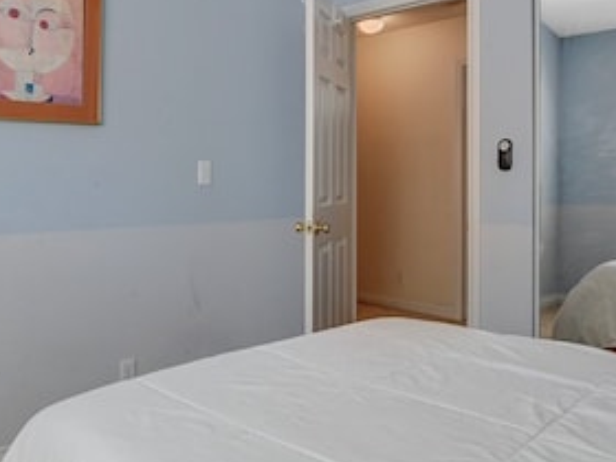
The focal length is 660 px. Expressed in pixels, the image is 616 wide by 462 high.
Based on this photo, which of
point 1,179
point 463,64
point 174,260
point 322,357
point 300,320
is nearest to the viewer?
point 322,357

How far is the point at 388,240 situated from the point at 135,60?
342 centimetres

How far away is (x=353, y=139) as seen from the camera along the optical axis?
3.51m

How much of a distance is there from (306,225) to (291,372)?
135cm

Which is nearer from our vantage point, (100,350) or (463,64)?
(100,350)

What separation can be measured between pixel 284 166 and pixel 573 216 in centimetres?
134

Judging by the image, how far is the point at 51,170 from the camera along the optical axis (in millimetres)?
2509

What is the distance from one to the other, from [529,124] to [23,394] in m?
2.29

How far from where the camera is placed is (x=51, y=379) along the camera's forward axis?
2.60 metres

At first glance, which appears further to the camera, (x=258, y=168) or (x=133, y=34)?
(x=258, y=168)

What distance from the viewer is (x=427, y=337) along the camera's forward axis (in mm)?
1881

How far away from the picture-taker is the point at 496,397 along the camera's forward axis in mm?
1424

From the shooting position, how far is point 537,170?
2.79 meters

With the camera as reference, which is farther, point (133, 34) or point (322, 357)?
point (133, 34)

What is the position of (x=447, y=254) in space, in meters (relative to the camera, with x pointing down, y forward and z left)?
(0.16, 5.36, -1.07)

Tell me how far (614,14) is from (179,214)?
1.93 meters

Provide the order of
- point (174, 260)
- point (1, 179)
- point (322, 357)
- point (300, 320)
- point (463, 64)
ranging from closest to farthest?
point (322, 357)
point (1, 179)
point (174, 260)
point (300, 320)
point (463, 64)

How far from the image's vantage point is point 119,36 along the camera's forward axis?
8.77 feet

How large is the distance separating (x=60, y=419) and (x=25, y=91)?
155 centimetres

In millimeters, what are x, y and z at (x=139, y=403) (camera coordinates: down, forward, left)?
(337, 1317, 336)

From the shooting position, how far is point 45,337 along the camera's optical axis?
2.56 m

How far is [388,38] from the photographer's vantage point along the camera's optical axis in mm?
5597

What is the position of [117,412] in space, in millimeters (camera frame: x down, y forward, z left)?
(341, 1266, 366)
